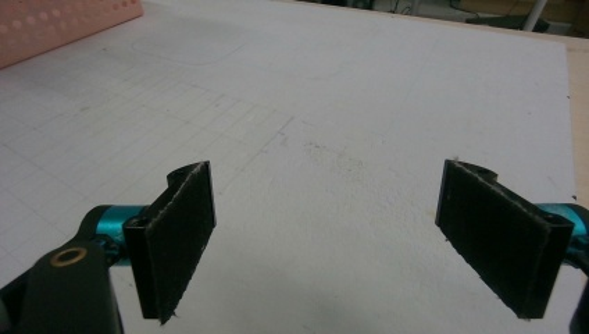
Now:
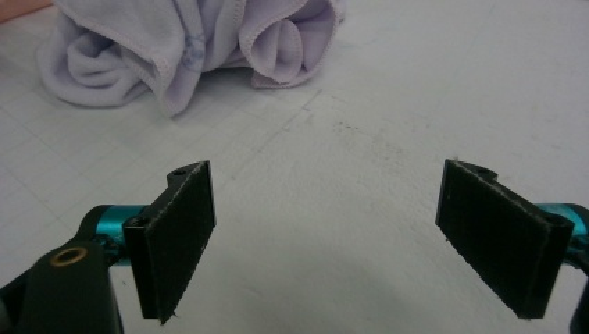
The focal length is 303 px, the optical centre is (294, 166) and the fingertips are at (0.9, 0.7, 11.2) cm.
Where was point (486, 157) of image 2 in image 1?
[432, 165]
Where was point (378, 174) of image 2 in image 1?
[343, 183]
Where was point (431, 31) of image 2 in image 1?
[386, 62]
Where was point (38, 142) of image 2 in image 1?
[29, 165]
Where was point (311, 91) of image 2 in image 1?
[285, 117]
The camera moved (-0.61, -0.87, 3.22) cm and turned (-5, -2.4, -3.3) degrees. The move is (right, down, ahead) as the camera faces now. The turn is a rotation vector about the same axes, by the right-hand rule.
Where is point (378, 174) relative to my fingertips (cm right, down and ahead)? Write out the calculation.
Same point in image 1: (343, 183)
Lens distortion: small
Without the rotation = (343, 183) rotated by (5, 2.4, 3.3) degrees = (356, 160)
Shift in x = 356 - 378 = -22 px
Pixels from centre = 356 - 294 = 62 px
Depth = (focal length * move right - pixels from centre * move ahead) / shift = (303 * (-0.61) - 62 * 3.22) / (-22) = (-184.83 - 199.64) / (-22) = -384.47 / (-22) = 17.5 cm
Right of the camera = (x - centre x) * depth / focal length = (378 - 294) * 17.5 / 303 = 4.9 cm
Down from the camera = (y - centre y) * depth / focal length = (174 - 166) * 17.5 / 303 = 0.5 cm
From the fingertips = (right, down, depth) - fingertips = (4.9, 0.5, 17.5) - (0.9, 0.7, 11.2) = (4.0, -0.2, 6.3) cm
Between the fingers? no
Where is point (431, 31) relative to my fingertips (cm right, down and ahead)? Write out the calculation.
Same point in image 1: (386, 62)
Lens distortion: small
Without the rotation = (386, 62) rotated by (5, 2.4, 3.3) degrees = (410, 36)
Shift in x = 410 - 431 = -21 px
Pixels from centre = 410 - 294 = 116 px
Depth = (focal length * move right - pixels from centre * move ahead) / shift = (303 * (-0.61) - 116 * 3.22) / (-21) = (-184.83 - 373.52) / (-21) = -558.35 / (-21) = 26.6 cm
Right of the camera: about 12.2 cm
Down from the camera: about -12.0 cm
From the fingertips = (right, down, depth) - fingertips = (12.2, -12.0, 26.6) - (0.9, 0.7, 11.2) = (11.3, -12.7, 15.4) cm
Between the fingers? no
